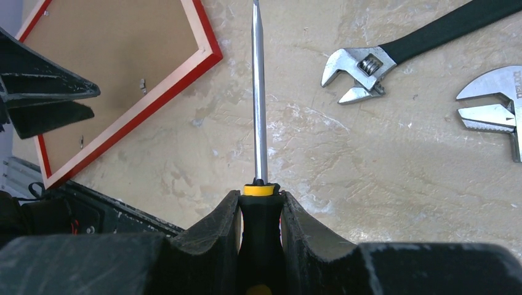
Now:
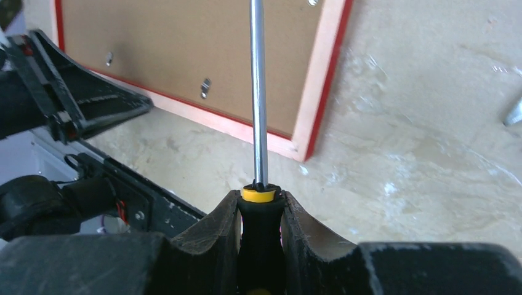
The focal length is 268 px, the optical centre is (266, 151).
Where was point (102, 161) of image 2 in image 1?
[64, 188]
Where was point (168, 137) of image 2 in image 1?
[119, 151]
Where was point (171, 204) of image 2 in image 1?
[119, 214]
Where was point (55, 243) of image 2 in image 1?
on the gripper
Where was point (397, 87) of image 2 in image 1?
[264, 78]
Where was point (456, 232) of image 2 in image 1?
[317, 174]
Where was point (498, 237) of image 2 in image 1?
[341, 171]
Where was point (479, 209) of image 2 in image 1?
[326, 152]
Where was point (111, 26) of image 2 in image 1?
[83, 70]
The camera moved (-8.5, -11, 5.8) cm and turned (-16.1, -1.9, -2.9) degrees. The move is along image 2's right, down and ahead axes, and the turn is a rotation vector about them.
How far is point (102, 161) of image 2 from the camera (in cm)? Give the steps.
Same point in image 1: (64, 188)
Lens distortion: small
Without the rotation = (64, 188) rotated by (16.1, 1.9, 2.9) degrees = (77, 102)
Disparity in y = 102 - 161 = -59 px
Pixels from centre = 102 - 151 = -49 px
Depth = (focal length * move down - pixels from centre * move ahead) / disparity = (268 * (-11) - (-49) * 5.8) / (-59) = (-2948 - (-284.2)) / (-59) = -2663.8 / (-59) = 45.1 cm
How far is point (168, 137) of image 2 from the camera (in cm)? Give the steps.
Same point in image 1: (119, 151)
Lens distortion: small
Without the rotation = (119, 151) rotated by (16.1, 1.9, 2.9) degrees = (126, 67)
Disparity in y = 67 - 137 = -70 px
Pixels from centre = 67 - 151 = -84 px
Depth = (focal length * move down - pixels from centre * move ahead) / disparity = (268 * (-11) - (-84) * 5.8) / (-70) = (-2948 - (-487.2)) / (-70) = -2460.8 / (-70) = 35.2 cm
